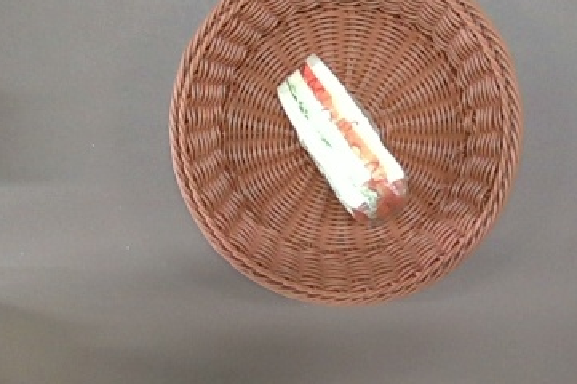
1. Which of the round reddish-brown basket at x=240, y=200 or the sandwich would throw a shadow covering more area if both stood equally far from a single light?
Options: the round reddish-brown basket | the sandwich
the round reddish-brown basket
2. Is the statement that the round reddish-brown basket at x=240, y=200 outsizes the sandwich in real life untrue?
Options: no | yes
no
